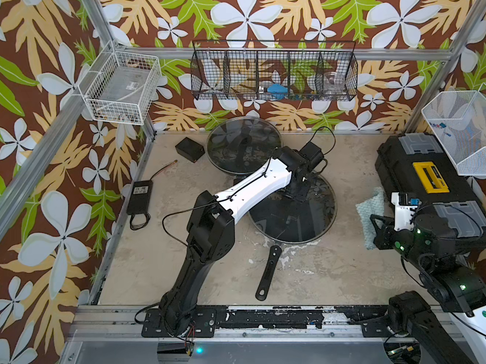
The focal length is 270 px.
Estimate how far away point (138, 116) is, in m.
0.805
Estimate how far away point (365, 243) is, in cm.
70.4
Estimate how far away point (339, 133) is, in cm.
125.9
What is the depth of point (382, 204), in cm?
70.7
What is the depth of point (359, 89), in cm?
109.9
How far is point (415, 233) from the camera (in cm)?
55.1
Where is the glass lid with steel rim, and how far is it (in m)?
(288, 219), 0.942 m
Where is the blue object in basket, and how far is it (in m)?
(278, 91), 0.959 m
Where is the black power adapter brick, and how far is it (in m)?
(139, 200), 0.989 m
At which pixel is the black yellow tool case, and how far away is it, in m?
(417, 163), 0.897 m
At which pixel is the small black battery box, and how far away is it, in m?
(192, 151), 1.109 m
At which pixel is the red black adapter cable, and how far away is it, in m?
(148, 221), 0.955 m
